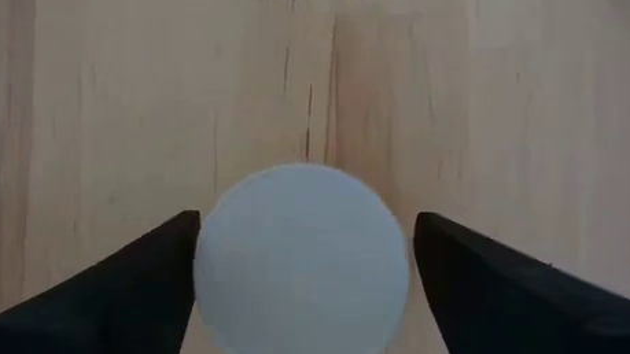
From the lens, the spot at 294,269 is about 89 millimetres away.
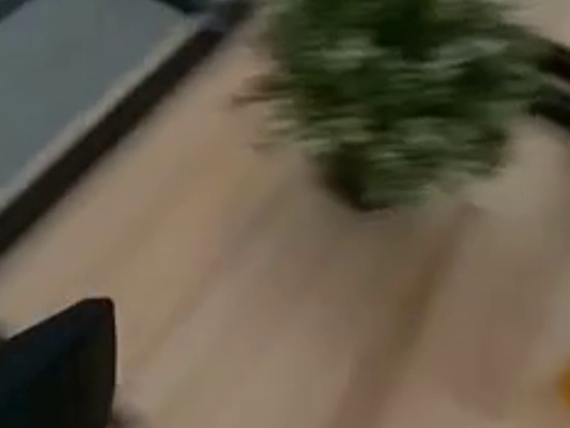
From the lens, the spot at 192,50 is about 665 millimetres away.
